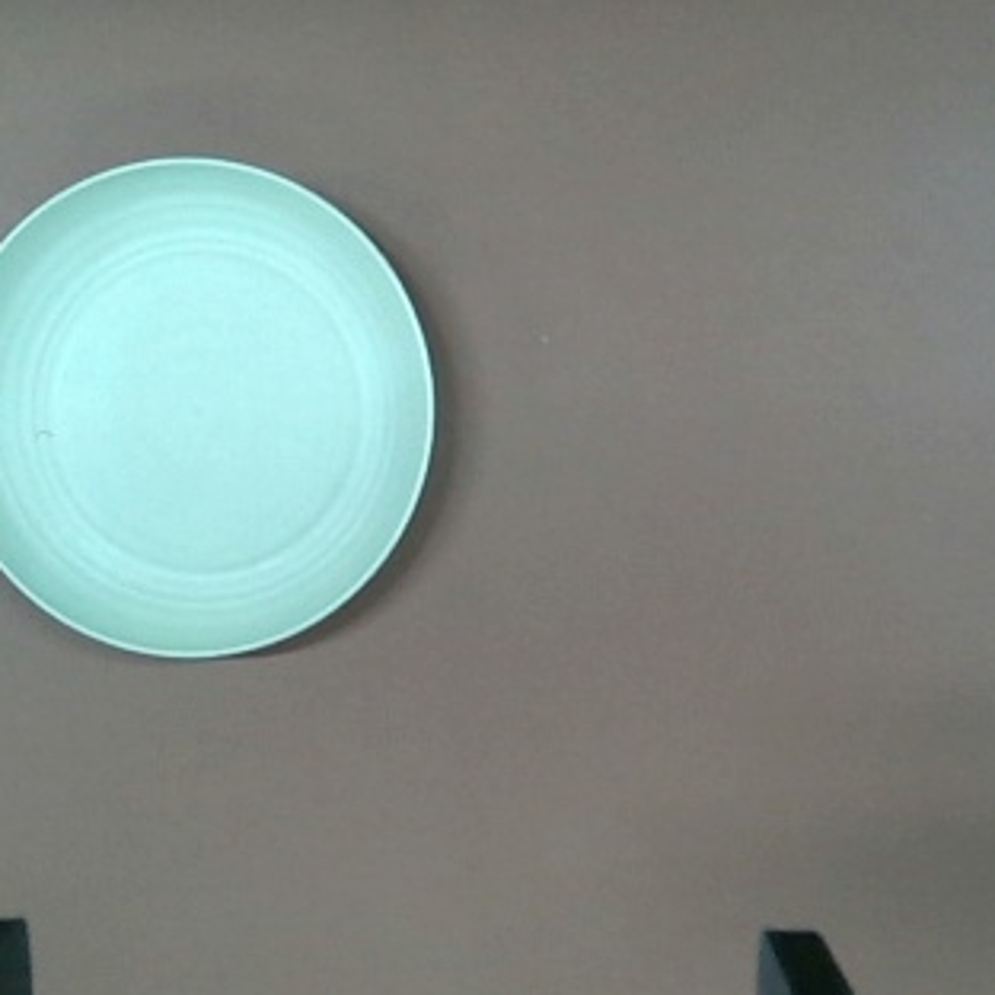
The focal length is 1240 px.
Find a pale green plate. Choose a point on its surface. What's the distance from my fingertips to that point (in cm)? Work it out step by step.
Where the fingertips would meet: pixel (405, 951), depth ~ 16.4 cm
Pale green plate: pixel (192, 393), depth ~ 57.7 cm
Ahead = object depth - fingertip depth = 57.7 - 16.4 = 41.3 cm
Right of the fingertips ~ -12.6 cm
Down from the fingertips ~ -11.1 cm
Total distance = sqrt(ahead**2 + right**2 + down**2) = sqrt(41.3**2 + (-12.6)**2 + (-11.1)**2) = 44.6 cm
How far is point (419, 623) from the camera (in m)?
0.582
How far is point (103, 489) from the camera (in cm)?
58.0
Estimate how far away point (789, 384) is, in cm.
57.0
